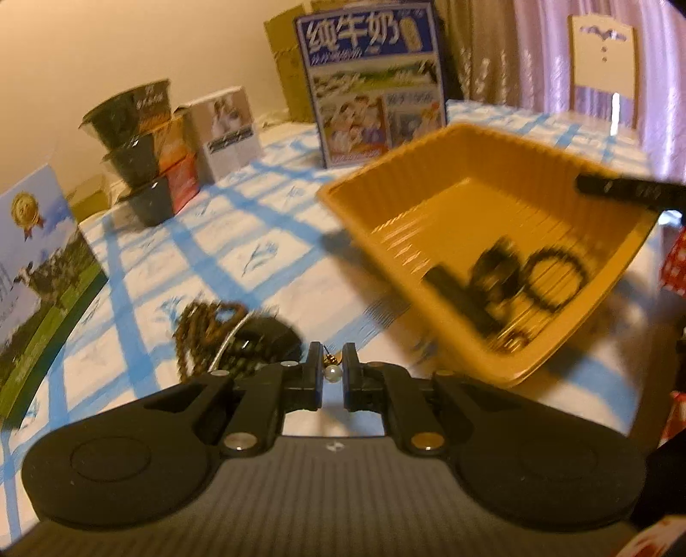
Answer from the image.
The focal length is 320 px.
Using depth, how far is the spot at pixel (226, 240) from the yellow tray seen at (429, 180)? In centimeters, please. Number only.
26.5

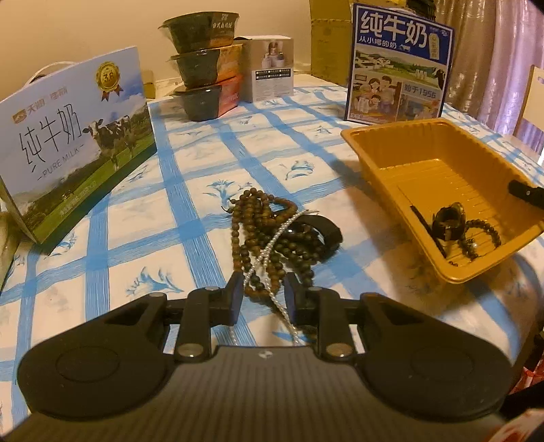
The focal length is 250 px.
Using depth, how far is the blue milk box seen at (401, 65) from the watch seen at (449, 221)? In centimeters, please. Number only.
37.4

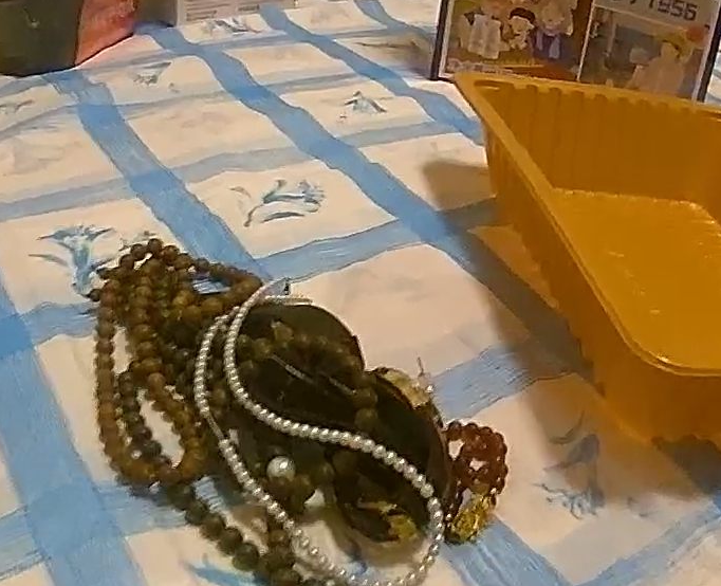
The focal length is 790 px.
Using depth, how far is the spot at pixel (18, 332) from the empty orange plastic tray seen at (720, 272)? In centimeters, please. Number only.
37.7

